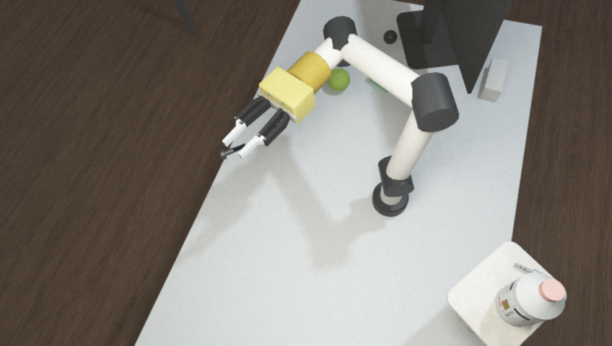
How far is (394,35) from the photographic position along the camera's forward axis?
120.3 cm

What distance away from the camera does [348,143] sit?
1.096 metres

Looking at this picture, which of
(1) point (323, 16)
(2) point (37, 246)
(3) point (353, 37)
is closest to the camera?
(3) point (353, 37)

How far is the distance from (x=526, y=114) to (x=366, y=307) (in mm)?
655

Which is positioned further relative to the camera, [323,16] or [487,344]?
[323,16]

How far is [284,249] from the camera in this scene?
0.982 metres

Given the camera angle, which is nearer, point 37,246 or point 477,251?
point 477,251

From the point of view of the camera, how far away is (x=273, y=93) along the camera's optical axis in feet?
2.418

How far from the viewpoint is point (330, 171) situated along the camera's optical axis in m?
1.064

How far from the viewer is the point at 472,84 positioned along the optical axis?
0.944 metres

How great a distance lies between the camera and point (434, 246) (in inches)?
37.69

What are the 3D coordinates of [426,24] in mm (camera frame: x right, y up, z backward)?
(332, 408, -1147)

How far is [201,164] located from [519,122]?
4.212 feet

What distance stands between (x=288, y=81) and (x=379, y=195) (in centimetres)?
38.4

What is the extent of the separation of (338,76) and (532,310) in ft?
2.409

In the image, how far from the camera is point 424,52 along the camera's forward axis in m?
1.198

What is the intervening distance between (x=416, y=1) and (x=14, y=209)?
2.179 meters

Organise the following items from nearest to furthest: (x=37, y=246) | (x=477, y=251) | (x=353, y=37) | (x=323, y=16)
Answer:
(x=353, y=37) < (x=477, y=251) < (x=323, y=16) < (x=37, y=246)

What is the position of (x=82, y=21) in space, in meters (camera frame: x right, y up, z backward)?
(-1.248, 0.845, -2.332)

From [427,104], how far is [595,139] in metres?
1.530

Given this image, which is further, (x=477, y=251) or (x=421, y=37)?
(x=421, y=37)

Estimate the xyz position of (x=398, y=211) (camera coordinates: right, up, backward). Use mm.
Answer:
(215, -90, -969)

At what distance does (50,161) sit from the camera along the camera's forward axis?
6.340 ft
